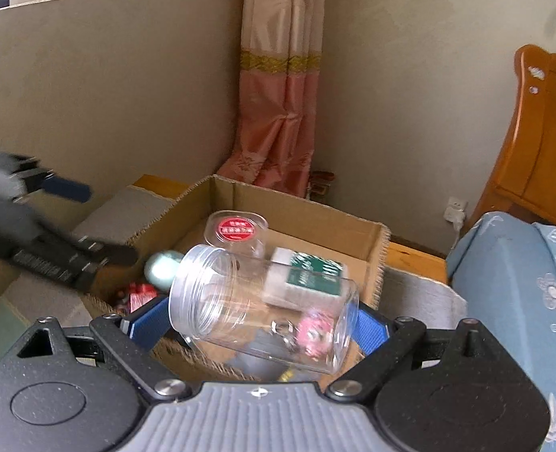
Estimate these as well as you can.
Question: Which is farther from the spot the photo was taken from, the spot at pixel (x=419, y=246) or the spot at pixel (x=347, y=119)?
Answer: spot at pixel (x=419, y=246)

Question: What's the depth to the spot at pixel (x=304, y=60)? (Unit: inches) Just the number.
Answer: 28.6

Question: Depth estimate for the spot at pixel (x=118, y=41), please. (Unit: inches) Just the number.
Answer: 15.6

Question: Measure how far the spot at pixel (x=347, y=119) and the spot at pixel (x=118, y=41) are from each other. (Unit: inches) Just the number.
Answer: 33.7

Question: Which of these is closer to the viewer: the spot at pixel (x=179, y=347) or the spot at pixel (x=28, y=137)?
Answer: spot at pixel (x=179, y=347)

Question: Work out how far the spot at pixel (x=382, y=93) is from the camera's viewpoint. (Unit: inches) Just the number.
Answer: 37.6

Question: Now find how far the spot at pixel (x=382, y=93) is from the spot at pixel (x=419, y=246). (Unit: inches) Just the number.
Answer: 26.6

